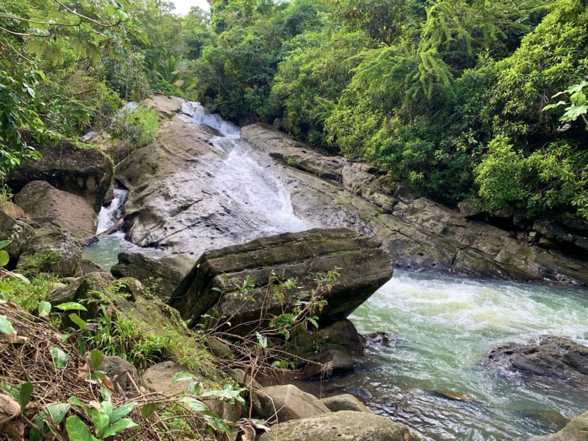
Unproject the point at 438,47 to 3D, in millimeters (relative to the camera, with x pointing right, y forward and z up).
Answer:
(5284, 14039, 6310)

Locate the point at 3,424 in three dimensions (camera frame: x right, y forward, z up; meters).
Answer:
(-1.01, 1.34, -0.71)

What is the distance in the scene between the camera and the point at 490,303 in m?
8.50

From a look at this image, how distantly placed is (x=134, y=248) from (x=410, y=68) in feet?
34.9

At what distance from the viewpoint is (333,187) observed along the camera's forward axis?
48.9 ft

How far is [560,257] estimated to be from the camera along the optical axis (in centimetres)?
1052

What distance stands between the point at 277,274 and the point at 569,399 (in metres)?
4.07

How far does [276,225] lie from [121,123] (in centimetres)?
590

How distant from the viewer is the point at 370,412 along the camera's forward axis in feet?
12.4

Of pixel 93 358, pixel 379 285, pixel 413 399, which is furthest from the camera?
pixel 379 285

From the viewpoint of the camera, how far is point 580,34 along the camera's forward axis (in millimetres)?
9852

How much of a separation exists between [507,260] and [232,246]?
8.69 meters

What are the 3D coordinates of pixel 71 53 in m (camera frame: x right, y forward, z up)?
(-6.65, 11.52, 5.00)

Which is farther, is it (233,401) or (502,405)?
(502,405)

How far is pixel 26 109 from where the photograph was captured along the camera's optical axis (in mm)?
3625

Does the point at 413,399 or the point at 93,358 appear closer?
the point at 93,358

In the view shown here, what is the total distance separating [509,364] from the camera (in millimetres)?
5652

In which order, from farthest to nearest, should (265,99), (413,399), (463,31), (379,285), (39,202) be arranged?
(265,99), (463,31), (39,202), (379,285), (413,399)

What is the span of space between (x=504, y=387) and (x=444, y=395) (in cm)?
97

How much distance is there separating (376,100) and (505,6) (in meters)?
5.08

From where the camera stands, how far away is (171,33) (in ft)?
88.3

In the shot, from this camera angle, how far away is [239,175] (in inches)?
601

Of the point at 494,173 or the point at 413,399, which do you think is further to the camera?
the point at 494,173
